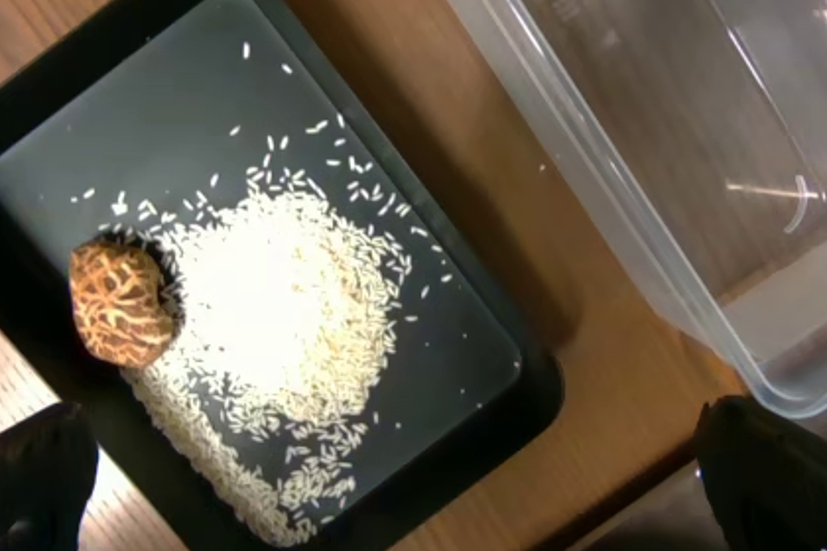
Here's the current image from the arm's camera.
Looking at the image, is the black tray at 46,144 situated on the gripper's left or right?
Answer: Left.
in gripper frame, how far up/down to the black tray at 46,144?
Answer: 37 mm down.
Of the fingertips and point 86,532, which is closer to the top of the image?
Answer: The fingertips.
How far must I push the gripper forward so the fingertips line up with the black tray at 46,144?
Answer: 222 mm.
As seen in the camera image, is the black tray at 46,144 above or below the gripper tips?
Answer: Above.
